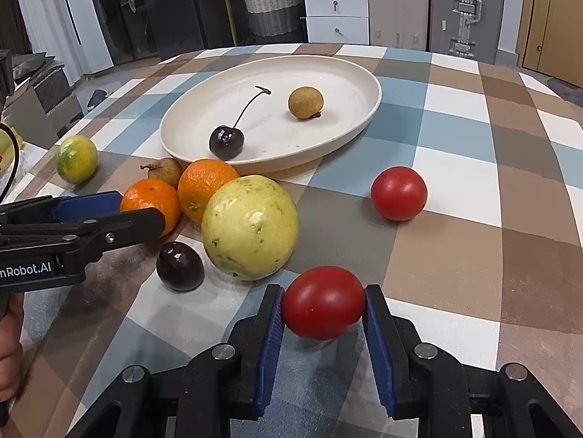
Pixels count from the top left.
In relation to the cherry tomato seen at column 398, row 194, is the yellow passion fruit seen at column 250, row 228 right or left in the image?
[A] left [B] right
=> A
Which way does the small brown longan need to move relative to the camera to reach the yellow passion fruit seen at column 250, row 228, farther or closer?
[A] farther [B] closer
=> B
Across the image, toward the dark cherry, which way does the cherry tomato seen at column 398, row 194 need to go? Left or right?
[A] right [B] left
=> B
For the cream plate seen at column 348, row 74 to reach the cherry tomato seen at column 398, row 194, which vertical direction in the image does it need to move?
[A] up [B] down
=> B
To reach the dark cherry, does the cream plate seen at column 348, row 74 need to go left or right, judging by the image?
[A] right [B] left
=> B
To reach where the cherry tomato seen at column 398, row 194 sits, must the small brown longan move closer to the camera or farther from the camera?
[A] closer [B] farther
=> A
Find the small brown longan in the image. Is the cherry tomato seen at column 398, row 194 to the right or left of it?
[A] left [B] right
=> B
